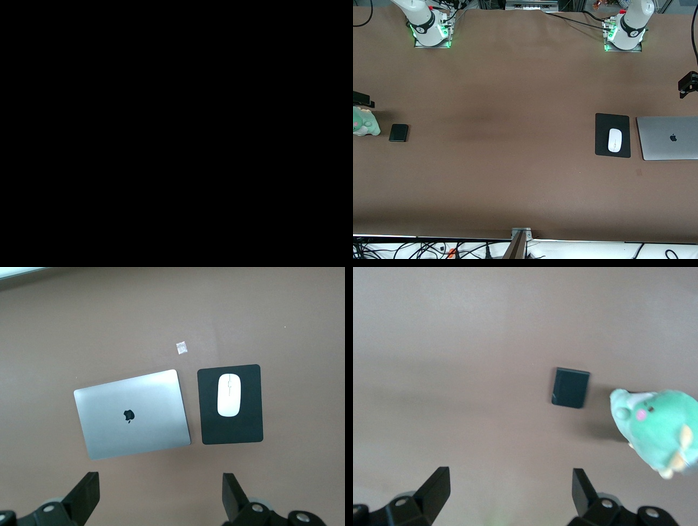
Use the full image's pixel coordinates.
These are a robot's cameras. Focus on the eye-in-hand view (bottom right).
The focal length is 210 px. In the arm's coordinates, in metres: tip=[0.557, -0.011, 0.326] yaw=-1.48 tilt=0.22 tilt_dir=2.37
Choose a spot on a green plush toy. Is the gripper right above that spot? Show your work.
Green plush toy: at (655, 429)
Going straight down, the gripper lands at: (544, 386)
Error right in the image ≈ 0.173 m
Error up in the image ≈ -0.024 m
Image right, in the arm's axes = (cos(yaw), sin(yaw)) = (cos(-1.48), sin(-1.48)) = (0.091, -0.996)
Image up, in the arm's axes = (-sin(yaw), cos(yaw)) = (0.996, 0.091)
Move = error right · image right + error up · image up = 0.173 · (0.091, -0.996) + (-0.024) · (0.996, 0.091) = (-0.008, -0.174) m
New position = tip + move = (0.557, -0.011) + (-0.008, -0.174) = (0.549, -0.185) m
Length of the move = √((-0.008)² + (-0.174)²) = 0.174 m
Lined up (within 0.02 m)? 0.174 ≥ 0.02, so no
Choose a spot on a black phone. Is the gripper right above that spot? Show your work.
Black phone: at (570, 387)
Going straight down, the gripper lands at: (544, 386)
Error right in the image ≈ 0.058 m
Error up in the image ≈ 0.000 m
Image right, in the arm's axes = (cos(yaw), sin(yaw)) = (cos(-1.48), sin(-1.48)) = (0.091, -0.996)
Image up, in the arm's axes = (-sin(yaw), cos(yaw)) = (0.996, 0.091)
Move = error right · image right + error up · image up = 0.058 · (0.091, -0.996) + 0.000 · (0.996, 0.091) = (0.005, -0.058) m
New position = tip + move = (0.557, -0.011) + (0.005, -0.058) = (0.562, -0.069) m
Length of the move = √(0.005² + (-0.058)²) = 0.058 m
Lined up (within 0.02 m)? 0.058 ≥ 0.02, so no
